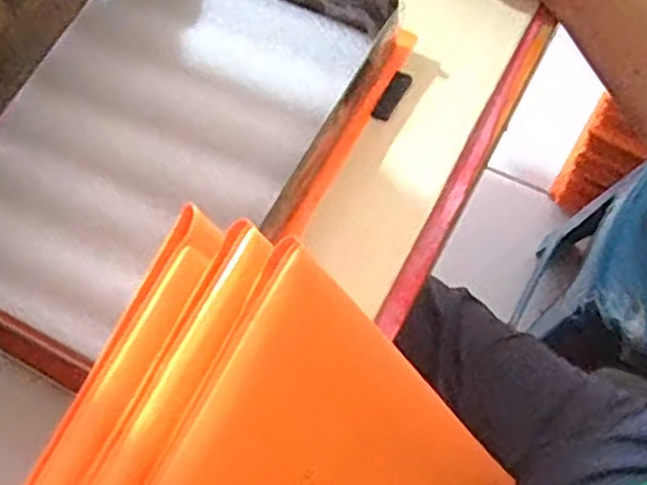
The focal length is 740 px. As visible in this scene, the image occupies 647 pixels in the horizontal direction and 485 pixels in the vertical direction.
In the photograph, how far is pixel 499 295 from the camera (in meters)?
1.344

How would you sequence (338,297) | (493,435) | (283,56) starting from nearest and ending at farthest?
1. (338,297)
2. (283,56)
3. (493,435)

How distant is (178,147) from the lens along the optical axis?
413 mm

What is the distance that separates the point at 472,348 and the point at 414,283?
146mm

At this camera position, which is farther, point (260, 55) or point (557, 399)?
point (557, 399)

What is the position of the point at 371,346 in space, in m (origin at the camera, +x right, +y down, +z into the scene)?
(0.017, 0.036, 0.257)

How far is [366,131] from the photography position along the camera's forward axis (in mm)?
415

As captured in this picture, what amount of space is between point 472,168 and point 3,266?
0.832ft

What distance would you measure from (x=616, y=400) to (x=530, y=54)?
0.258 meters

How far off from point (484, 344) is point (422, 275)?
0.153 metres

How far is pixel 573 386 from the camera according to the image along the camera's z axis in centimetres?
52.2

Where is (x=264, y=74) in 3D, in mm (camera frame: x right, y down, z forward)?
(-33, -94, 427)

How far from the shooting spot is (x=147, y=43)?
44.1 cm

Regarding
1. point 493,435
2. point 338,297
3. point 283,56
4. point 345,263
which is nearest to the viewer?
point 338,297

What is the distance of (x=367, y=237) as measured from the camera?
1.290ft

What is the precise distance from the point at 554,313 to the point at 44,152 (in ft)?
1.919

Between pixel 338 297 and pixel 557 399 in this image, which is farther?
pixel 557 399

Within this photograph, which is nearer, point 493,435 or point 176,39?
point 176,39

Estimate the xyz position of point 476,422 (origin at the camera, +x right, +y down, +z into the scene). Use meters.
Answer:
(0.104, 0.122, 0.494)

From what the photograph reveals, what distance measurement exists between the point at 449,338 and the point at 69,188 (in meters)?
0.265

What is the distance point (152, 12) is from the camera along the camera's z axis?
449mm

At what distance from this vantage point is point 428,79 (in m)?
0.426

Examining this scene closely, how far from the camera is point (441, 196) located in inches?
15.76
